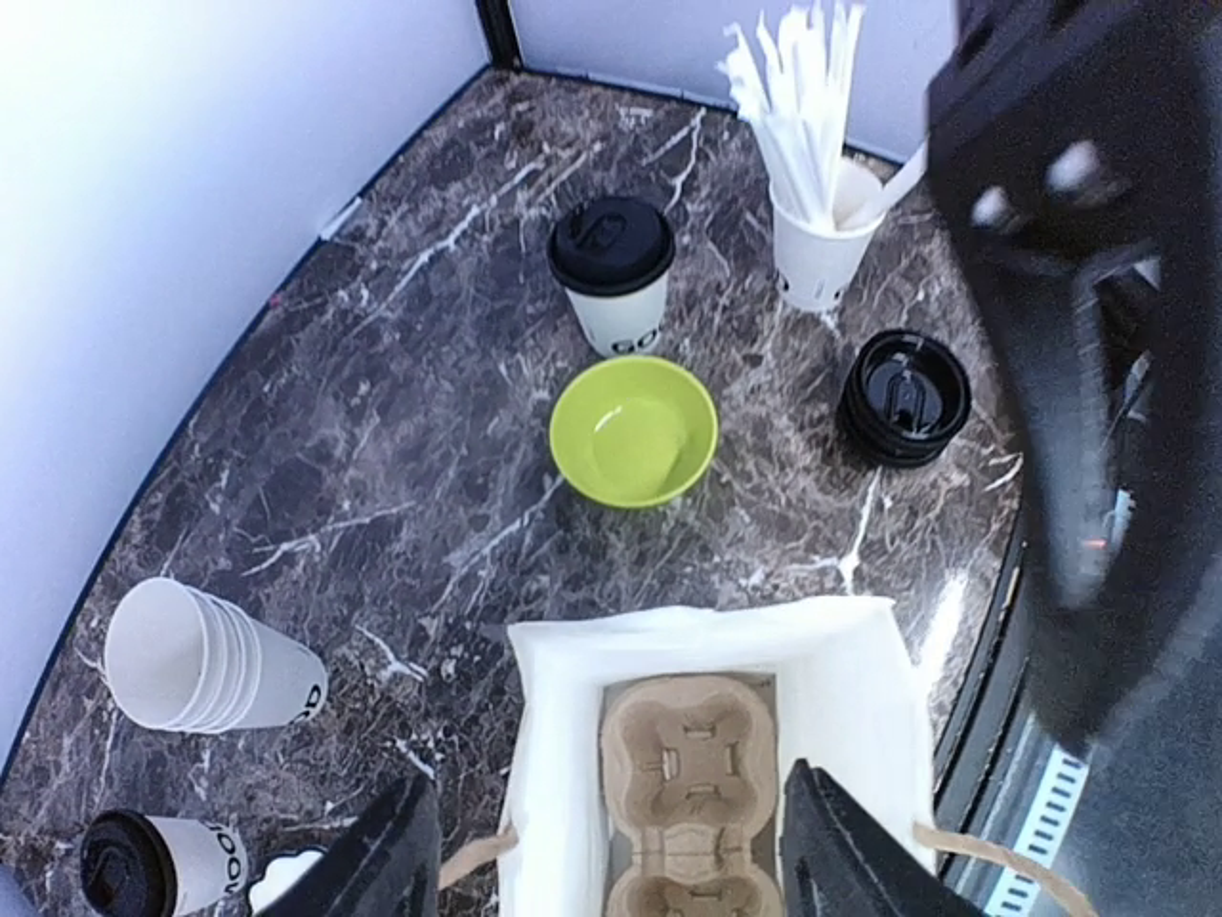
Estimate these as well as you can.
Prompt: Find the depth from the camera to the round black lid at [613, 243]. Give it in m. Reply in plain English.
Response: It's about 0.420 meters away.

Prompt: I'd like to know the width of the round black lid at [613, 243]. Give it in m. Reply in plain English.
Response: 0.085 meters wide.

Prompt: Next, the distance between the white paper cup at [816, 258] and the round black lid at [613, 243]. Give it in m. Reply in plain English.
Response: ~0.153 meters

